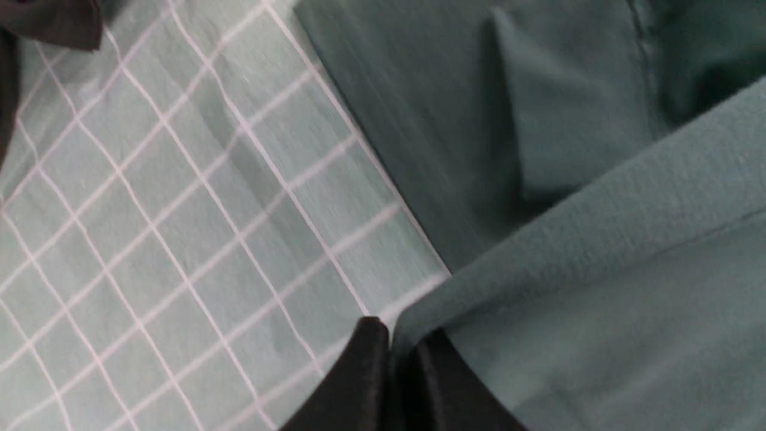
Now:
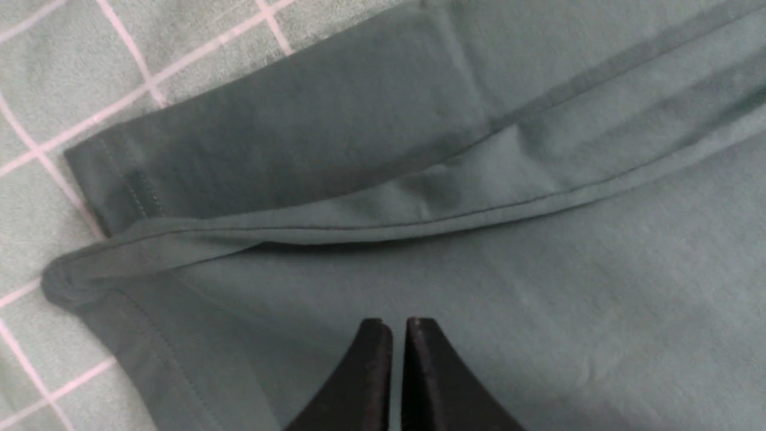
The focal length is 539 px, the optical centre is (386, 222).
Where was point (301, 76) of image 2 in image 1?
out of view
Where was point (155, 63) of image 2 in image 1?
out of view
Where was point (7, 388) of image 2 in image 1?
[260, 194]
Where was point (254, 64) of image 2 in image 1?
out of view
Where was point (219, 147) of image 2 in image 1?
out of view
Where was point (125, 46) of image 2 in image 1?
out of view
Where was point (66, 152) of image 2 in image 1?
[292, 8]
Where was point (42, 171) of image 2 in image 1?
[277, 25]
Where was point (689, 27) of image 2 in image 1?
out of view
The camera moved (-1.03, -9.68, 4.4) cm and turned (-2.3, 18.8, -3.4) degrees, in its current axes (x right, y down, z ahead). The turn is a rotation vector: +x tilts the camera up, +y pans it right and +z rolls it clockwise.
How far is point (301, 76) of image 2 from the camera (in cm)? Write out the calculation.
Same point in image 1: out of view, so can't triangulate
Estimated depth ≈ 18.1 cm
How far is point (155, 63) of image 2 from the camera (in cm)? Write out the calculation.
Same point in image 1: out of view, so can't triangulate
Estimated depth ≈ 18.8 cm
